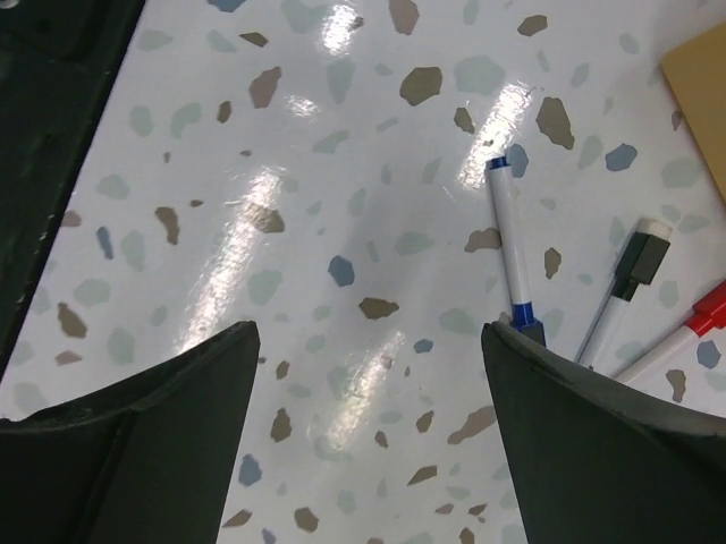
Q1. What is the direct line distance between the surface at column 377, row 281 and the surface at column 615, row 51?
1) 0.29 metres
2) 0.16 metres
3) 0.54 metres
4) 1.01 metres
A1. 2

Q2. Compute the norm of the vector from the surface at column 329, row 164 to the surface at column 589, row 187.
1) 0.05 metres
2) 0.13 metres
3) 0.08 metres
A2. 2

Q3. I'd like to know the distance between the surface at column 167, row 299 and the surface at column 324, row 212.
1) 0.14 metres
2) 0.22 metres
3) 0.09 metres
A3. 3

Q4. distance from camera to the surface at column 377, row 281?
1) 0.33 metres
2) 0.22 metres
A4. 2

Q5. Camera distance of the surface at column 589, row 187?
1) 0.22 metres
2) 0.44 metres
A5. 1

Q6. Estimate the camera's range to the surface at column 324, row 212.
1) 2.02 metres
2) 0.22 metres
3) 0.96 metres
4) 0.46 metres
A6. 2

